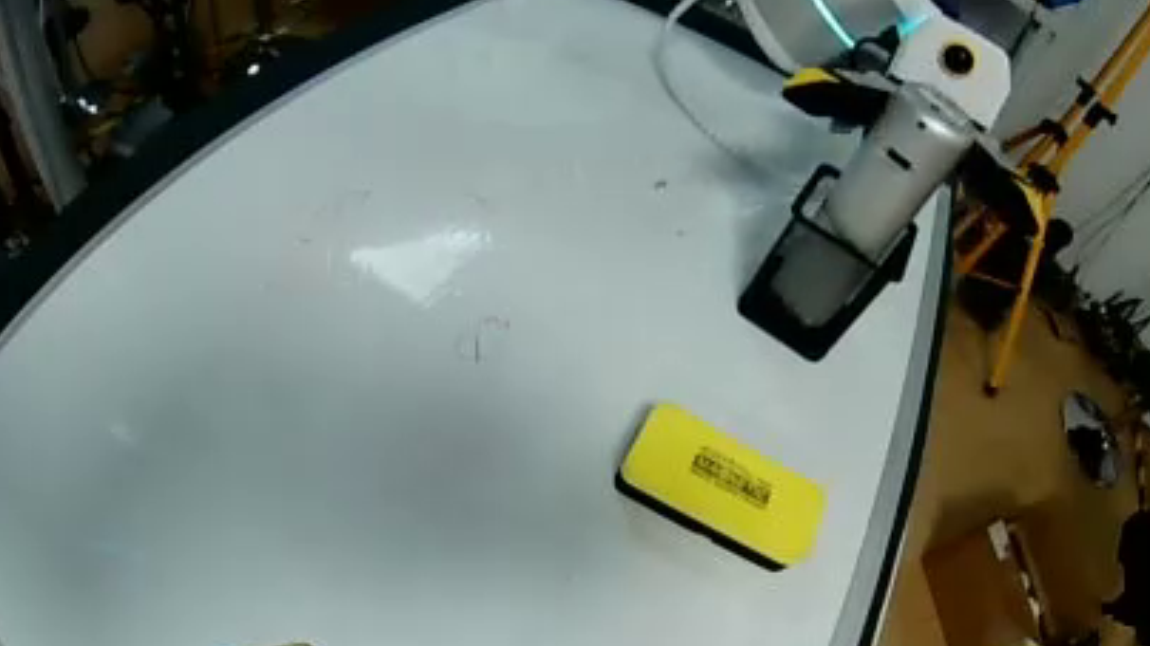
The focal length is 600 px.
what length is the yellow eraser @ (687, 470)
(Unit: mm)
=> 110 millimetres
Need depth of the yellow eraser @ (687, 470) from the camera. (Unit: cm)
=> 31.4 centimetres
